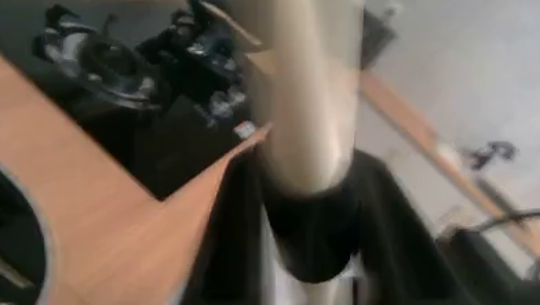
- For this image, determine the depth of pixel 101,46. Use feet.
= 2.4
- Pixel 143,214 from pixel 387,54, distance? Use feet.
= 5.6
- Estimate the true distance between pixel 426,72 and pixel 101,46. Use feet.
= 5.2
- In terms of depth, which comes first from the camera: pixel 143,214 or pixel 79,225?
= pixel 79,225
